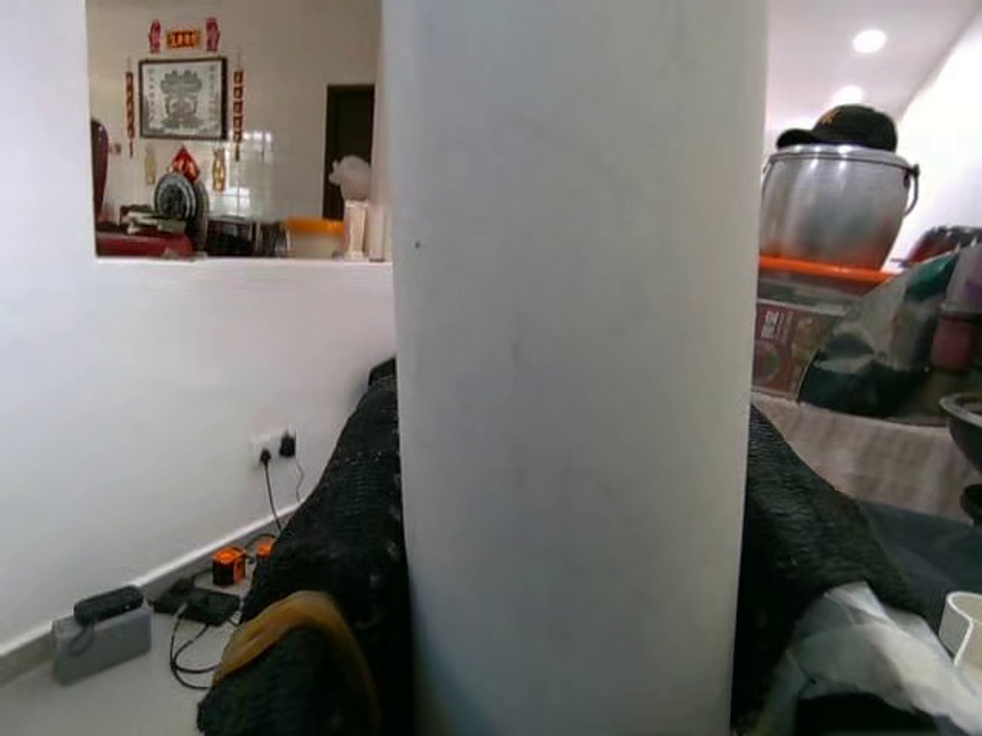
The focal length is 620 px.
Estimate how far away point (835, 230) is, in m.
1.079
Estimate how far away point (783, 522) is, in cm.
6.2
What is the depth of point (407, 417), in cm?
6.0
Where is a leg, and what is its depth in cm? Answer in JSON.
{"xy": [576, 370], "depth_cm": 5.3}
